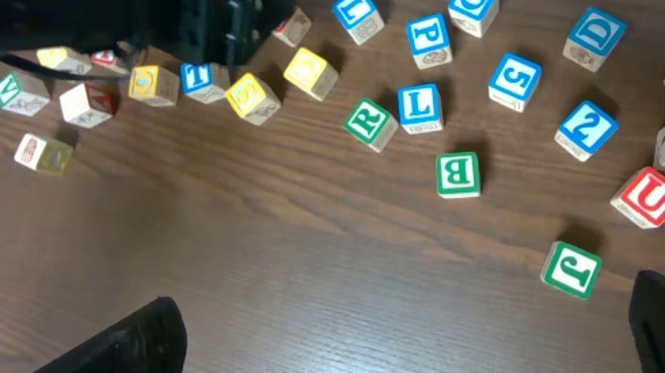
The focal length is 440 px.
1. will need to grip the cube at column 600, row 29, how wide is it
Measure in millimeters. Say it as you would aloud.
thirty millimetres
